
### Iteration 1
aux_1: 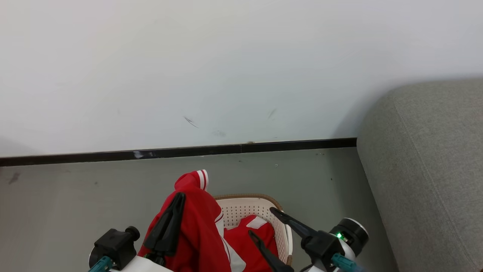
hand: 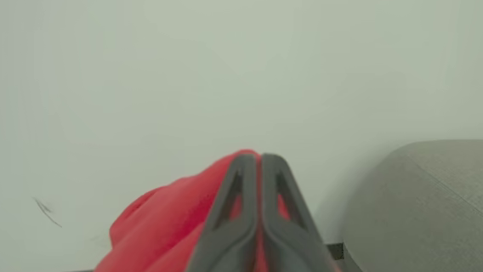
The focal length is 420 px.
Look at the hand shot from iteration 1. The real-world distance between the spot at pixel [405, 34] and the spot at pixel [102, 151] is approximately 50.7 cm.

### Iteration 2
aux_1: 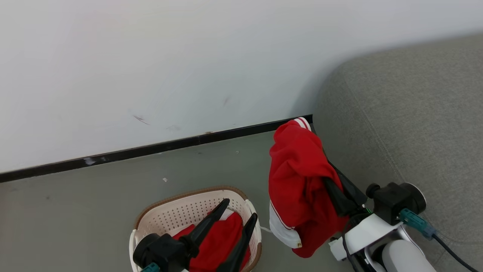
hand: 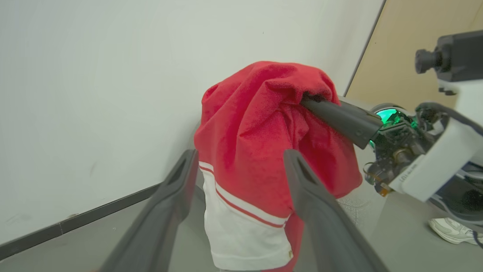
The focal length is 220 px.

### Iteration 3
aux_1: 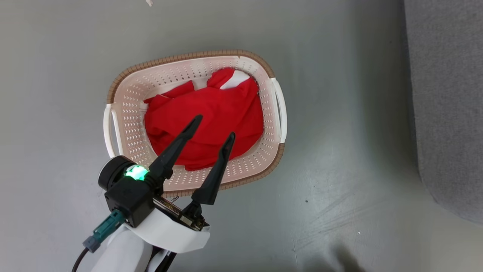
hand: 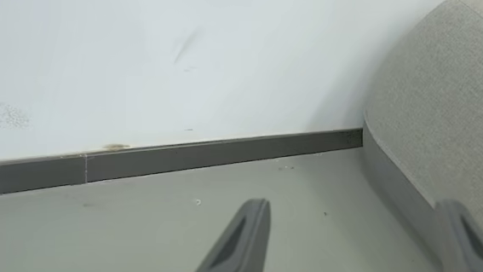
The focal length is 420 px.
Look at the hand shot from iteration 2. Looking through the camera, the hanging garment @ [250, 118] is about 17.9 cm away.
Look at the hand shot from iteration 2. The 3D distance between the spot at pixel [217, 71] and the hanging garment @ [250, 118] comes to 56.4 cm.
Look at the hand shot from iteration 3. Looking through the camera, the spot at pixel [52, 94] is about 47.9 cm away.
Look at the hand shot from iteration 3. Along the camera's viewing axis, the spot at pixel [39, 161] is 52.6 cm out.
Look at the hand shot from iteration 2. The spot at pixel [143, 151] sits 65.5 cm from the camera.
